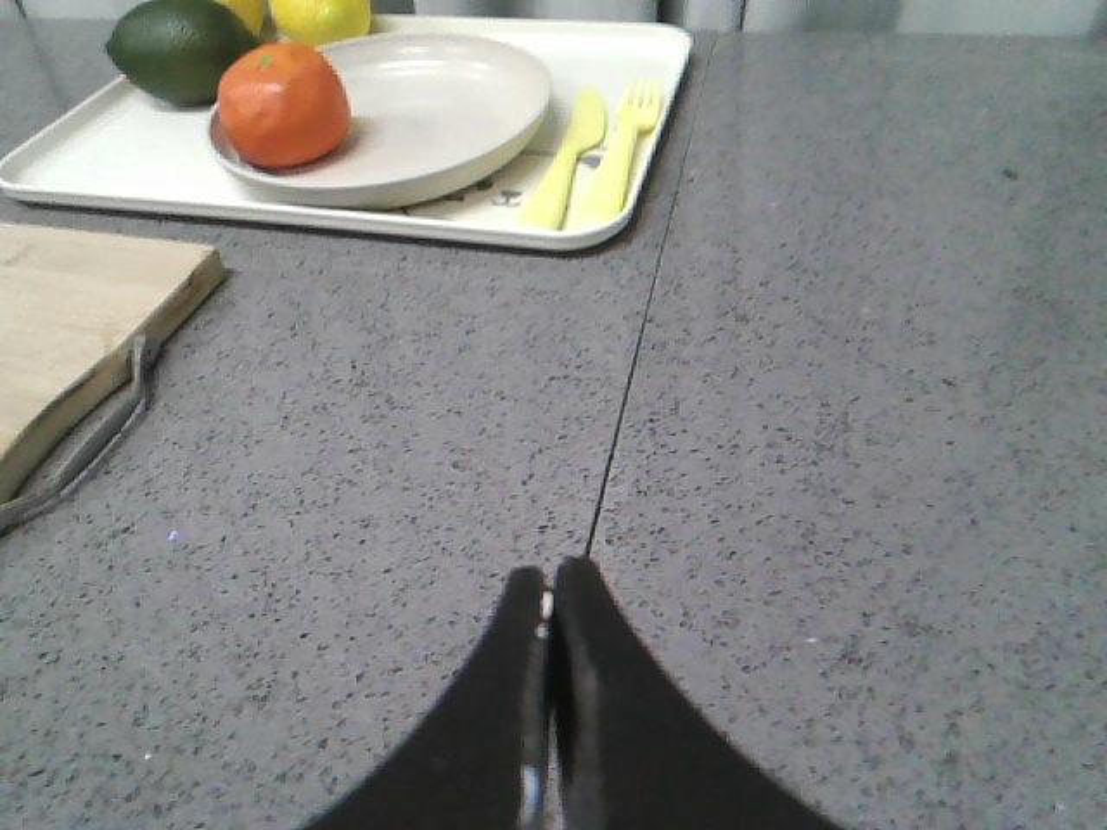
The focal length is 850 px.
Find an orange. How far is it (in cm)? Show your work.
Location: (282, 94)
Opposite edges: (254, 49), (310, 160)
Span in the image = √((310 - 254)² + (160 - 49)²) = 124 px
Physical span ≈ 6.7 cm
Depth = focal length × physical span / span in the image = 850 × 6.7 / 124 = 45.9 cm
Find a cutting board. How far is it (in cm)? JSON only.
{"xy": [82, 293], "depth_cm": 40.1}
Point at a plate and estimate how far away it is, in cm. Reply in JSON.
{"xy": [447, 108], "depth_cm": 55.5}
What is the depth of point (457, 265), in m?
0.43
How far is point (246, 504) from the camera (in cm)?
31.9
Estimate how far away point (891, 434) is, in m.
0.32
